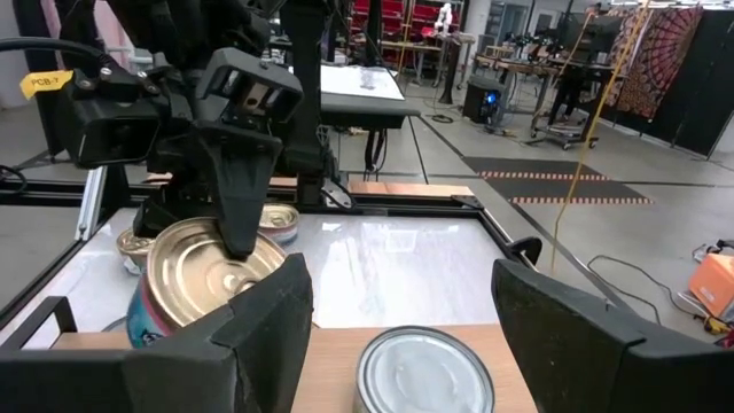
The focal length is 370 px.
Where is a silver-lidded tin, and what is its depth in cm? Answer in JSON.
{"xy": [421, 373], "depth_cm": 20.3}
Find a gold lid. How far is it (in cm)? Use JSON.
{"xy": [197, 279], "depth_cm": 20.0}
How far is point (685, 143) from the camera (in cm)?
516.6
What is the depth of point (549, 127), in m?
5.163
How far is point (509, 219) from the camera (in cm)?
286.7
